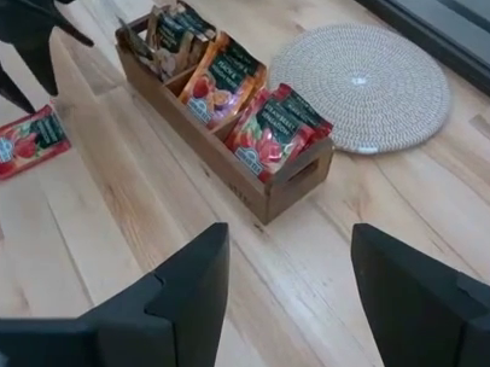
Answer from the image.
Input: In a horizontally flipped copy of this photo, is the round white woven disc near <368, 80> to the right or left of the red tea sachet near <30, 140>?
Output: left
Input: In the camera's image, would moving the round white woven disc near <368, 80> straight to the left head it toward the red tea sachet near <30, 140>?
Output: yes
